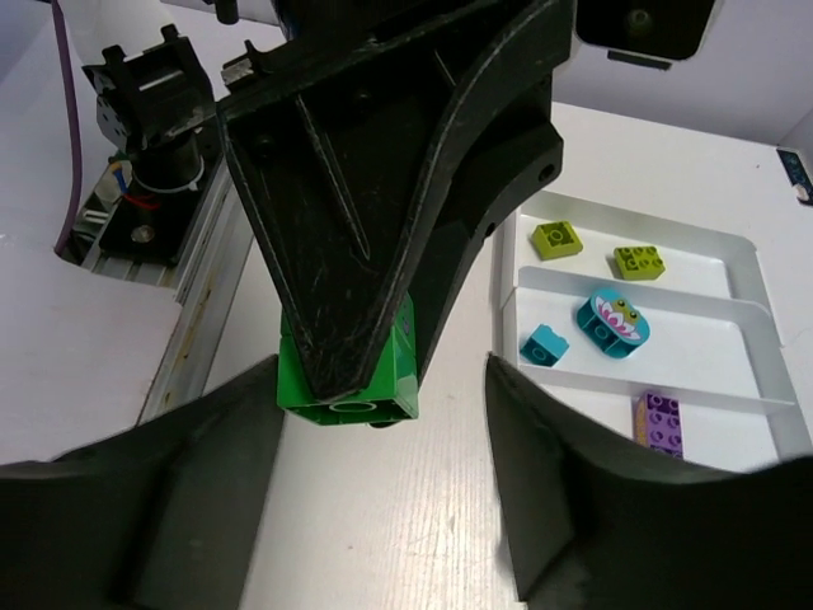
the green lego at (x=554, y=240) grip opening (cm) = 5
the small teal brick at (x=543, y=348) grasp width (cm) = 3
